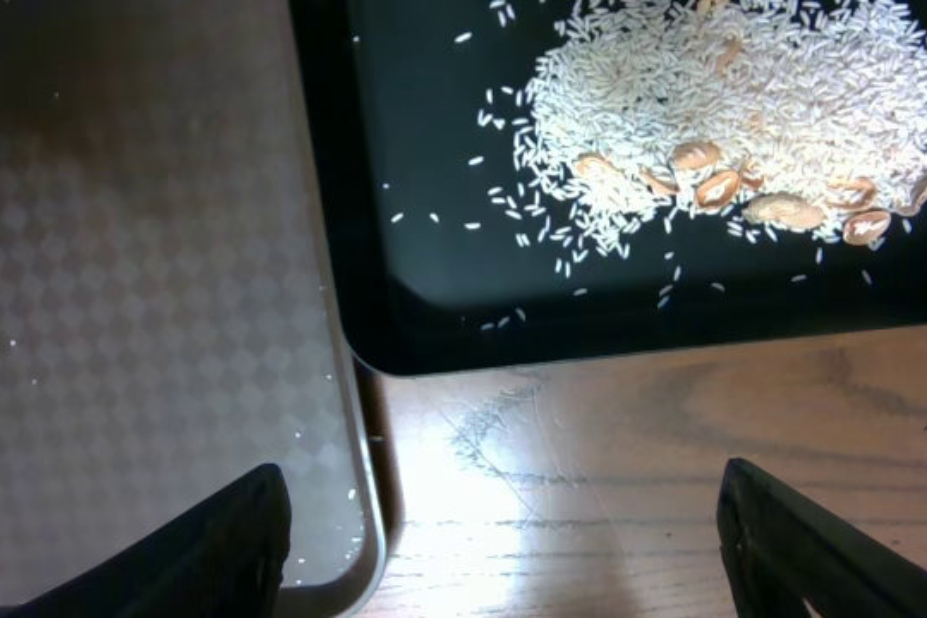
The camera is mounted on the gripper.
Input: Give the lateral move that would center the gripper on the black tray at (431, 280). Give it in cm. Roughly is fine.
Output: left: 3 cm
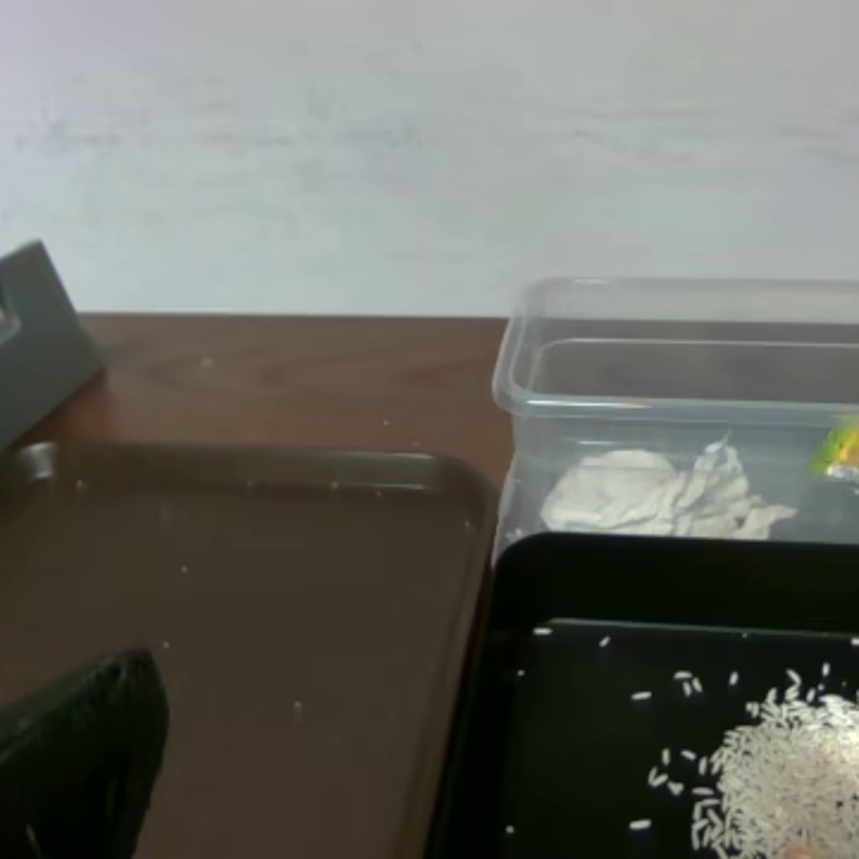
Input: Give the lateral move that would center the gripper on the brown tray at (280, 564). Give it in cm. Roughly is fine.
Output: left: 12 cm
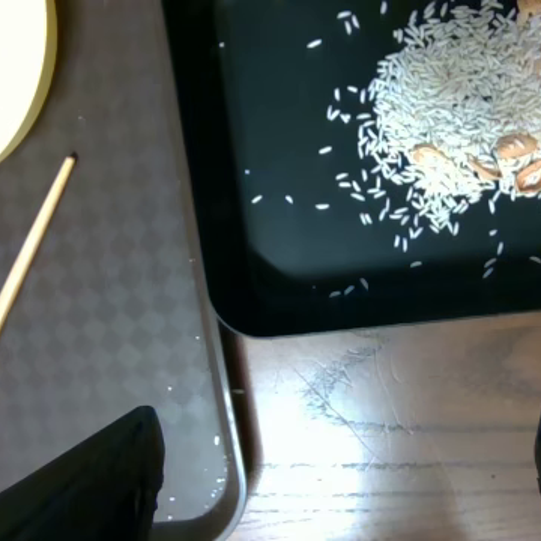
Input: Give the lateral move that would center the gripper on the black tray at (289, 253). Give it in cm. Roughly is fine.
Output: left: 3 cm
